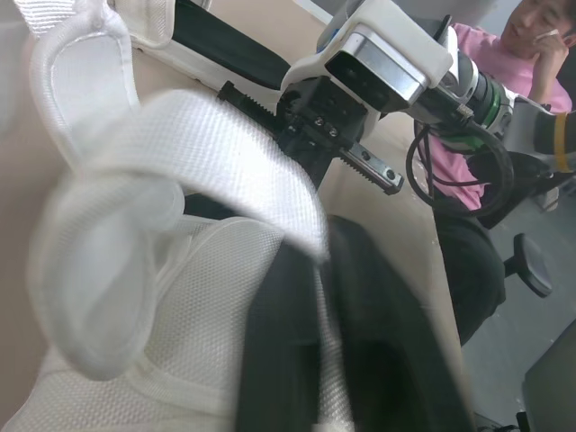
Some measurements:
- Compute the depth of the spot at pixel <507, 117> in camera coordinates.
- 312 millimetres.
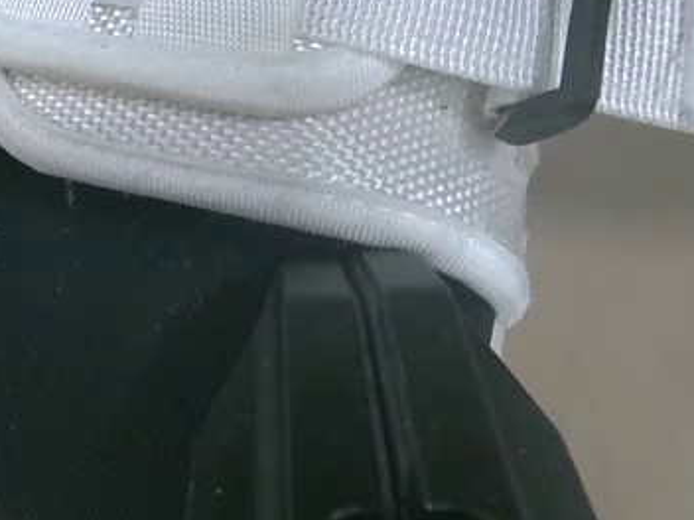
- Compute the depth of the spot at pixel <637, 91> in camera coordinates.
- 98 millimetres.
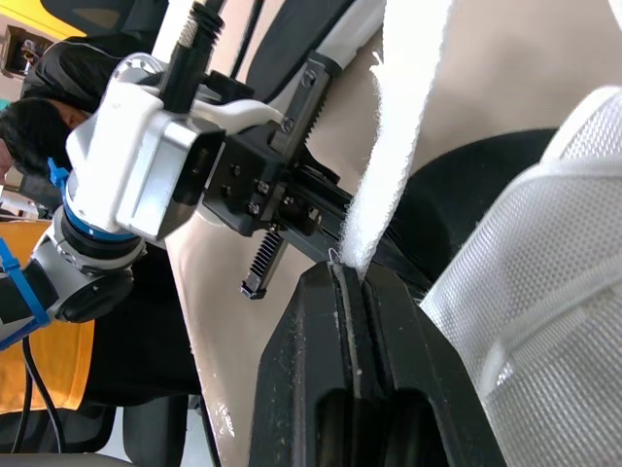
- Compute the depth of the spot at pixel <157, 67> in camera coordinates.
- 191 millimetres.
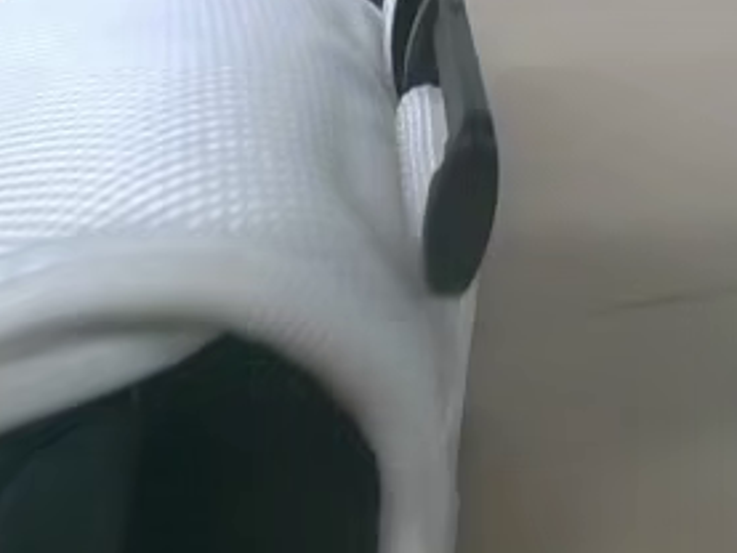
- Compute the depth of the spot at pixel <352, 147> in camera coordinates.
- 99 millimetres.
